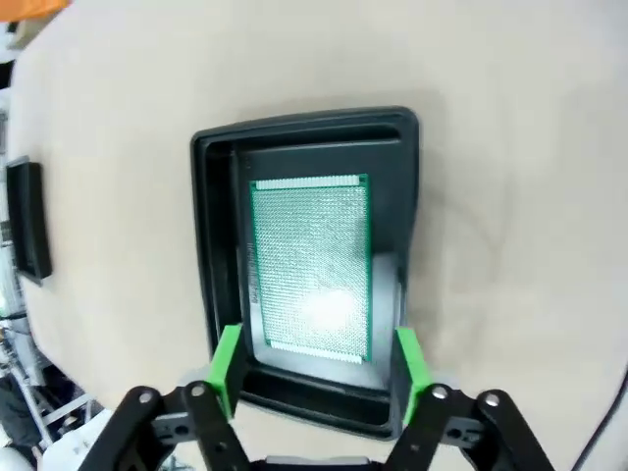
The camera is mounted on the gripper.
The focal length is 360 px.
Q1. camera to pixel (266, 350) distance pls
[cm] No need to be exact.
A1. 26 cm

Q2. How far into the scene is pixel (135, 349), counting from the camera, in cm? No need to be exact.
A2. 35 cm

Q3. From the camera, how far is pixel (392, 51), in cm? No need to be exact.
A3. 17 cm

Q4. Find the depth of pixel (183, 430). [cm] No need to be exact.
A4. 10 cm

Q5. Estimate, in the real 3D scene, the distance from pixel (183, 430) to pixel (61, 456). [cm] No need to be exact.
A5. 69 cm

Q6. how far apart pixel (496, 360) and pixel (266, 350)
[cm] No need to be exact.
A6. 16 cm

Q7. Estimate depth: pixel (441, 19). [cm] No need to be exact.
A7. 15 cm

